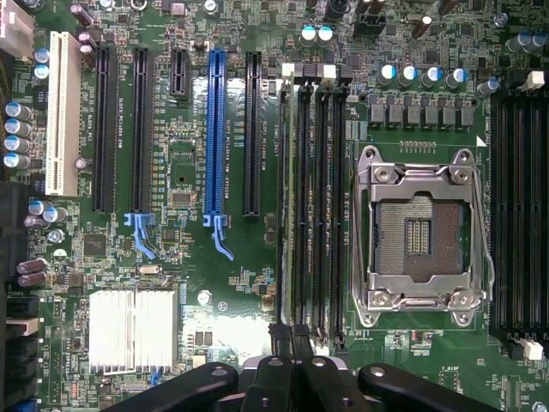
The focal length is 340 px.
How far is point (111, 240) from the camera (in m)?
0.190
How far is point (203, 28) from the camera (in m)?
0.195
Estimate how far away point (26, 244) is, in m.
0.185
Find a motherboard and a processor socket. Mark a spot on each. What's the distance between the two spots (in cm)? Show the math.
Motherboard: pixel (227, 169), depth ≈ 19.3 cm
Processor socket: pixel (420, 245), depth ≈ 19.4 cm
Gap across the image ≈ 11.9 cm
Depth gap = 19.4 - 19.3 = 0.1 cm
Distance = √(gap across the image² + depth gap²) = √(11.9² + 0.1²) = 11.9 cm
